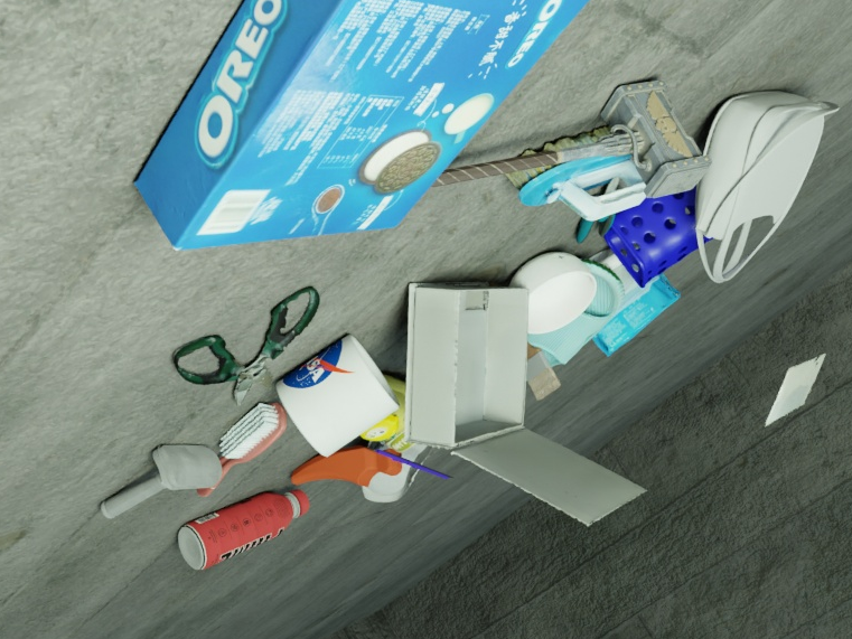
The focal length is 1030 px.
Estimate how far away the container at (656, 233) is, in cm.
122.8
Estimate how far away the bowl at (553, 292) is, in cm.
119.7
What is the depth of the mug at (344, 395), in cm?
106.2
